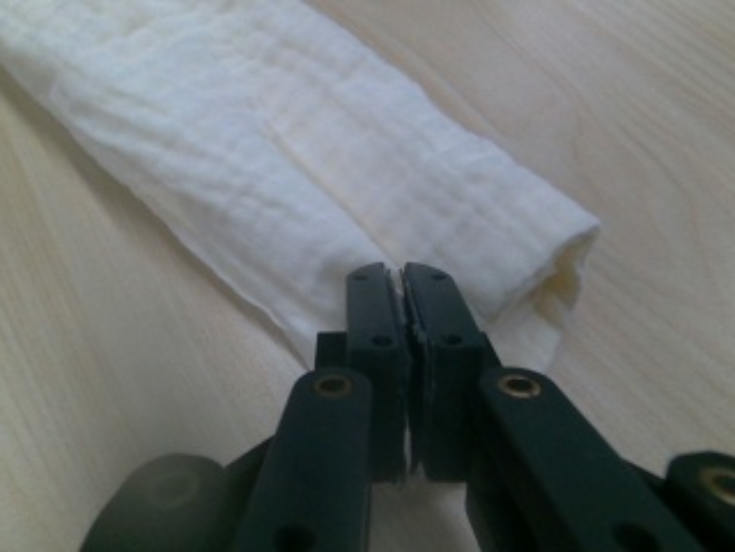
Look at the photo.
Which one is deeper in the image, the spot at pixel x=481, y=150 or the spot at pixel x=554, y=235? The spot at pixel x=481, y=150.
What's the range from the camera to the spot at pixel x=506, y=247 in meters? 0.107 m.
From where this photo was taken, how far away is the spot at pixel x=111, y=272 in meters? 0.126 m.
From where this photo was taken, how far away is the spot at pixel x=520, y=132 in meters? 0.149 m.
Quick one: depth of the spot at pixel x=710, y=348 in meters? 0.119 m.
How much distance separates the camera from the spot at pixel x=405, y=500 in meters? 0.102 m.
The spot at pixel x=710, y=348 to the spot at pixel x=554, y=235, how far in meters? 0.050 m.
